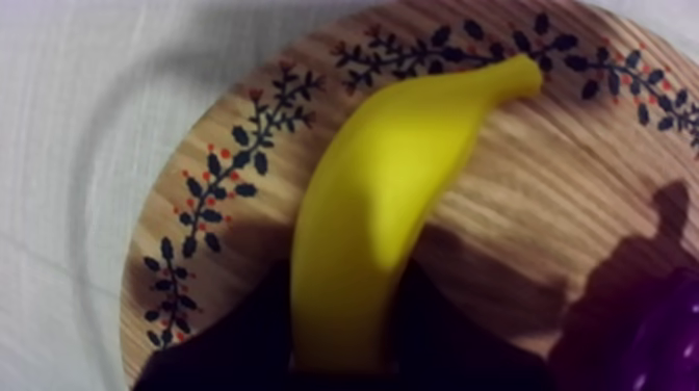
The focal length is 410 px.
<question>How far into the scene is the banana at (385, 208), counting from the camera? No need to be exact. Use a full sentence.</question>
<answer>Along the camera's viewing axis, the banana at (385, 208) is 10 cm out.</answer>
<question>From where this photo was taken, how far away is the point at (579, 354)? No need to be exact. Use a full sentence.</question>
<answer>The camera sees the point at (579, 354) at a depth of 12 cm.</answer>
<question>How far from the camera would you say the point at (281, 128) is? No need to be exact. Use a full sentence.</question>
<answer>In this image, the depth of the point at (281, 128) is roughly 13 cm.</answer>
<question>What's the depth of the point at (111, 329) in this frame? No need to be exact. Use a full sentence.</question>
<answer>Measured from the camera, the point at (111, 329) is 16 cm away.</answer>
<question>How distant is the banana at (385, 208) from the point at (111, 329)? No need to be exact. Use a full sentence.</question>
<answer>The point at (111, 329) and the banana at (385, 208) are 15 cm apart.</answer>
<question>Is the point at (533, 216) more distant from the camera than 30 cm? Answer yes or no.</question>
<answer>no</answer>
